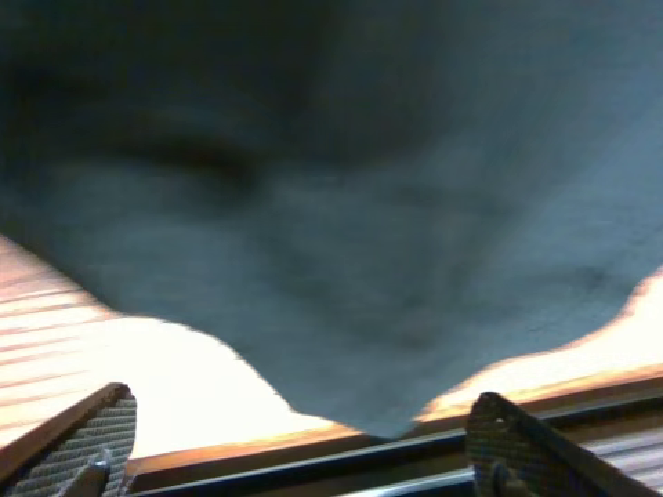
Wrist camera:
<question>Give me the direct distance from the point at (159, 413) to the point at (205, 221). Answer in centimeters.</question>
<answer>approx. 7.0 cm</answer>
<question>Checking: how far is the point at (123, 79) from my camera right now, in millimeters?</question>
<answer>approx. 69 mm</answer>
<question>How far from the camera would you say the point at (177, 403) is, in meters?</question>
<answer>approx. 0.124 m</answer>
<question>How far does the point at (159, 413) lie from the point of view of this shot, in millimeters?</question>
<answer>approx. 125 mm</answer>
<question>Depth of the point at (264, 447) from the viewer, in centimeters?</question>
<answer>approx. 14.7 cm</answer>
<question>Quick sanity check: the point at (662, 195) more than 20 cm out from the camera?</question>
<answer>nope</answer>
